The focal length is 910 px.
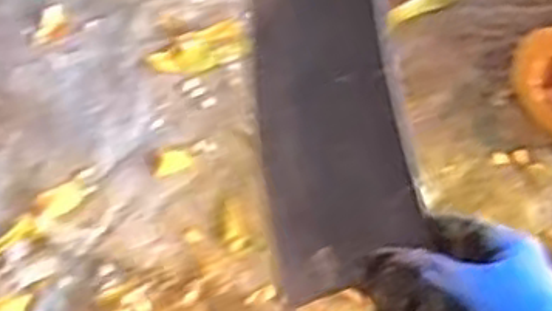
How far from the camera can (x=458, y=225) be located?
405mm

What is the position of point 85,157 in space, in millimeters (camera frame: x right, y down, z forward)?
(-146, 2, 740)

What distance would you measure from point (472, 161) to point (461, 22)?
0.550 ft

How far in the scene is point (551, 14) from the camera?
32.44 inches

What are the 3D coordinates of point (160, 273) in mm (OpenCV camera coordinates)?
(-81, 84, 662)

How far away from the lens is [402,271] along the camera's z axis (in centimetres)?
38.3

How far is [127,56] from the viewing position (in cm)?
81.8

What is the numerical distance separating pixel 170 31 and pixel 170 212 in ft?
0.678

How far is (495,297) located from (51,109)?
1.668 feet

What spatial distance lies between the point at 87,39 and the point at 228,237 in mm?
261

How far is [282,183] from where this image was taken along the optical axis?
1.517ft

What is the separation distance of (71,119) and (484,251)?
463 millimetres

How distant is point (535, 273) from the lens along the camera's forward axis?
374 millimetres

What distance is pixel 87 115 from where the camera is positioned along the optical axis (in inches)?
30.47

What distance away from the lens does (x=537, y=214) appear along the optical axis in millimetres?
672

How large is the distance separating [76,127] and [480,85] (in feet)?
1.099

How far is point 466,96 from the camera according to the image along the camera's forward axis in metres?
0.765

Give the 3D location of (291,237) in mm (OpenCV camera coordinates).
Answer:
(8, 40, 452)
